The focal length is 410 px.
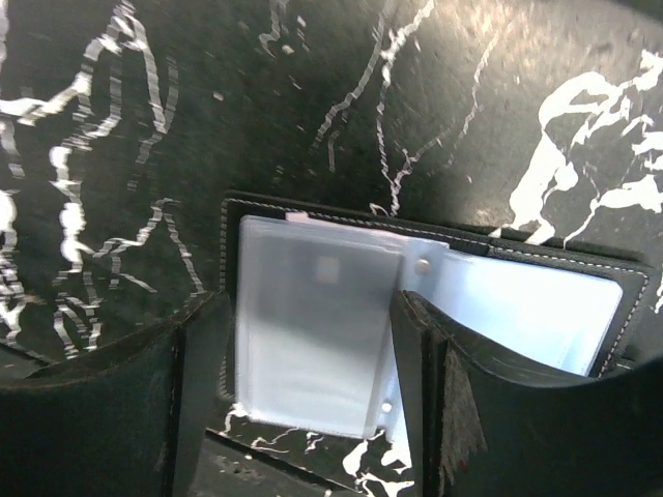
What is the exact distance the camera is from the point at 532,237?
0.145 metres

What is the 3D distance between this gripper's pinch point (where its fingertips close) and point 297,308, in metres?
0.013

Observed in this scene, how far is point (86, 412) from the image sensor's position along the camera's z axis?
58mm

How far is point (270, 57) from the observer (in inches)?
5.24

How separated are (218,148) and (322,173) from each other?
1.56 inches

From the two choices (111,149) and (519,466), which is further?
(111,149)

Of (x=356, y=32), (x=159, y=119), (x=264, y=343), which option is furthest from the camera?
(x=264, y=343)

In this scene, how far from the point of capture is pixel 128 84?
0.144m

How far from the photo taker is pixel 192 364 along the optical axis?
0.104 meters

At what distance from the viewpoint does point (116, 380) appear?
0.223 feet

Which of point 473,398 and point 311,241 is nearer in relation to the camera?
point 473,398

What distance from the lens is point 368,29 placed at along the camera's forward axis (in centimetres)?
12.5

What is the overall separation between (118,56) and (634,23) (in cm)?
16.2

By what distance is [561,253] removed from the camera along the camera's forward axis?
0.141m

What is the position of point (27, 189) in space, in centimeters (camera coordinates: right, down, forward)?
(-12.8, -2.6, 16.9)

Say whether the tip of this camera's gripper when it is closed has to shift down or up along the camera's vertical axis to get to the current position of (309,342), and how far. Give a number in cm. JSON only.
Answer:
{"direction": "down", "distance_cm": 1.9}

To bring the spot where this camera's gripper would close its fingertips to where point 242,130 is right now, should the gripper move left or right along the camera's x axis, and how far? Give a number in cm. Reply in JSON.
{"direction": "left", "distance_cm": 2.4}

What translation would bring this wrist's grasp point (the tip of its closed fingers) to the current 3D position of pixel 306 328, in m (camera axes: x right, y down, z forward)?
(-0.002, 0.014, 0.013)

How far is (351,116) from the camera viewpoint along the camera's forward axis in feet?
0.449

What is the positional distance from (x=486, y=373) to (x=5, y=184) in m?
0.198

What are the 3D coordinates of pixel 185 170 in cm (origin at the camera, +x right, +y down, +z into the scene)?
(-5.6, -3.1, 15.4)

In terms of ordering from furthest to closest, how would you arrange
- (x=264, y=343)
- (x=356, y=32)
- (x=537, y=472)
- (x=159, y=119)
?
(x=264, y=343) > (x=159, y=119) > (x=356, y=32) > (x=537, y=472)

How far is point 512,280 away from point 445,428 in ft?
0.239

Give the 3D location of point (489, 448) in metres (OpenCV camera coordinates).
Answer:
(0.026, 0.032, 0.066)

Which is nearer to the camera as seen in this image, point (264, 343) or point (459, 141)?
point (459, 141)

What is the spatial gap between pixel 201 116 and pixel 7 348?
176 millimetres

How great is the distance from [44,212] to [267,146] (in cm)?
10.6
